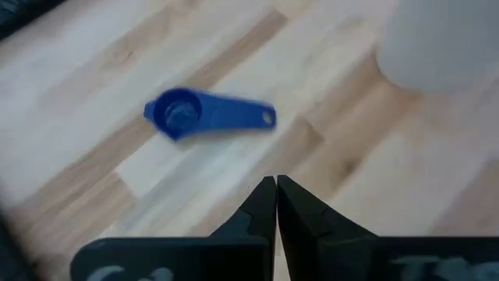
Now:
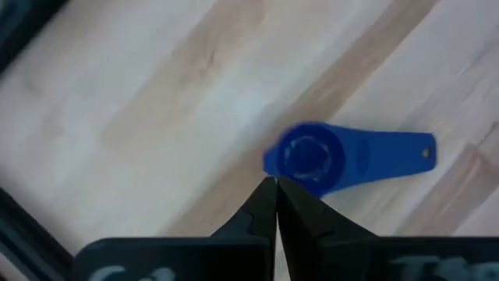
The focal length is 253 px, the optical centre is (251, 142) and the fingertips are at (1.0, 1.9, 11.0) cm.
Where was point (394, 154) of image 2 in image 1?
[238, 113]
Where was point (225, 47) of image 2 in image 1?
[142, 47]
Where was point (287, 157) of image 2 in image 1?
[166, 112]
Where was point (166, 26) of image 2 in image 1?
[104, 33]
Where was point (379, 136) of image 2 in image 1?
[228, 102]
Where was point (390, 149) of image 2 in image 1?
[235, 109]
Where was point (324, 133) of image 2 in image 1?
[190, 95]
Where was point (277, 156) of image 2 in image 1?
[154, 108]
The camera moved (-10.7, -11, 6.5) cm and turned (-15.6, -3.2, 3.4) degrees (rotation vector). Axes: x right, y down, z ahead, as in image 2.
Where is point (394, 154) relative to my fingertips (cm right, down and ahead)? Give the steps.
Same point in image 1: (238, 113)
Lens distortion: small
Corrected for the turn = (238, 113) rotated by (15.6, 3.2, -3.4) degrees = (248, 40)
Shift in x = 248 - 394 = -146 px
Pixels from centre = 248 - 251 = -3 px
Depth = (focal length · move right - pixels from centre · move ahead) / shift = (253 · (-10.7) - (-3) · 6.5) / (-146) = (-2707.1 - (-19.5)) / (-146) = -2687.6 / (-146) = 18.4 cm
Right of the camera = (x - centre x) · depth / focal length = (394 - 251) · 18.4 / 253 = 10.4 cm
Down from the camera = (y - centre y) · depth / focal length = (154 - 142) · 18.4 / 253 = 0.9 cm
Offset = (right, down, depth) - fingertips = (10.4, 0.9, 18.4) - (1.0, 1.9, 11.0) = (9.4, -1.0, 7.4) cm
Between the fingers? no
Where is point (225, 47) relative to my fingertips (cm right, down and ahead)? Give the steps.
Same point in image 1: (142, 47)
Lens distortion: small
Corrected for the turn = (142, 47) rotated by (15.6, 3.2, -3.4) degrees = (135, -31)
Shift in x = 135 - 225 = -90 px
Pixels from centre = 135 - 251 = -116 px
Depth = (focal length · move right - pixels from centre · move ahead) / shift = (253 · (-10.7) - (-116) · 6.5) / (-90) = (-2707.1 - (-754)) / (-90) = -1953.1 / (-90) = 21.7 cm
Right of the camera = (x - centre x) · depth / focal length = (225 - 251) · 21.7 / 253 = -2.2 cm
Down from the camera = (y - centre y) · depth / focal length = (47 - 142) · 21.7 / 253 = -8.1 cm
Offset = (right, down, depth) - fingertips = (-2.2, -8.1, 21.7) - (1.0, 1.9, 11.0) = (-3.2, -10.0, 10.7) cm
Between the fingers? no
